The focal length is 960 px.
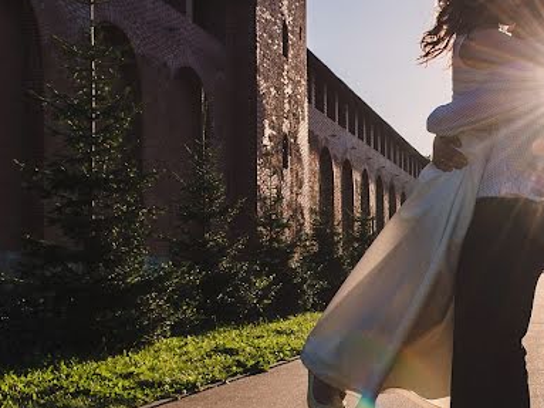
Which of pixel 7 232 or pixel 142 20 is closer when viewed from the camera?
pixel 7 232

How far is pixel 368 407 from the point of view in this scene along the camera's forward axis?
3.55m

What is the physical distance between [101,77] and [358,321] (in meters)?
9.49

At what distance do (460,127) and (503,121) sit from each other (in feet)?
0.55

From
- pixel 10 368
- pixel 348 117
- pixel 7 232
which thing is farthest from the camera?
pixel 348 117

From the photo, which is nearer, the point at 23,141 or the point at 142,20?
the point at 23,141

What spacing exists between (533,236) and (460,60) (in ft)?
2.48

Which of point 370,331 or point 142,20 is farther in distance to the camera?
point 142,20

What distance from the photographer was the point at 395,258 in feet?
12.2

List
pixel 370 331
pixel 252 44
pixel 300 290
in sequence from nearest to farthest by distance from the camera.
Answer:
1. pixel 370 331
2. pixel 300 290
3. pixel 252 44

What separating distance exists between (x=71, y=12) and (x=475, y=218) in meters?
16.8

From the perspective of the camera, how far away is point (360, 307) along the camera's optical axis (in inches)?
145

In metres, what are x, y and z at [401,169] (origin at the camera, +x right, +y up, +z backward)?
(9.31, 2.45, -68.31)

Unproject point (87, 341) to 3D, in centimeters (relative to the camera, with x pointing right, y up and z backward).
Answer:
(-223, -168, -1194)

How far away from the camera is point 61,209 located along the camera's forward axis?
484 inches

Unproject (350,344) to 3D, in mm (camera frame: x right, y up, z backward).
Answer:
(300, -537, -3641)

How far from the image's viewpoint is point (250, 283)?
18539 mm

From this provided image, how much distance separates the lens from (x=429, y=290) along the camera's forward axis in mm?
3605

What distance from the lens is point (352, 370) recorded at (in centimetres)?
361

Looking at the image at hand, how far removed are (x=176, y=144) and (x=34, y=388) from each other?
1744 cm

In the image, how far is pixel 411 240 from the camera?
3712mm

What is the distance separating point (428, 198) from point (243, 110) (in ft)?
84.6

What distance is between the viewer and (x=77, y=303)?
39.2 feet
